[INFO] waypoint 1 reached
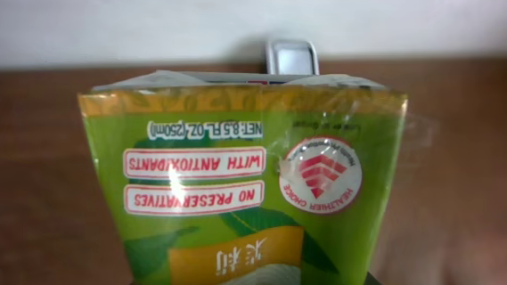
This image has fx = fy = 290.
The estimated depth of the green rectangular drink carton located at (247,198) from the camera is 6.1 cm.
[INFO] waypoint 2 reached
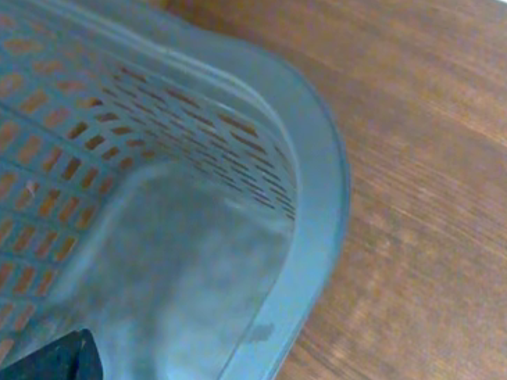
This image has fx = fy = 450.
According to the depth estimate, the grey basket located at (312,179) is 15.9 cm from the camera.
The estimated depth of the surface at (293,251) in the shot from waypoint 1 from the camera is 6.5 cm.
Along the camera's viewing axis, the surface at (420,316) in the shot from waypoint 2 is 39.4 cm out.
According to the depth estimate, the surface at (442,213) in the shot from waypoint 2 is 41.3 cm from the camera.
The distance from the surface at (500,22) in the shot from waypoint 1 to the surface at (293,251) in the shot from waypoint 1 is 83.2 cm.
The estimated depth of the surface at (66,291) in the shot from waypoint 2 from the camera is 49.8 cm.
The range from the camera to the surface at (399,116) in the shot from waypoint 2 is 45.3 cm.
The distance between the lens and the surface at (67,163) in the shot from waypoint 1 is 41.0 cm.
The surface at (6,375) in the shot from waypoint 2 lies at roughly 8.0 cm from the camera.
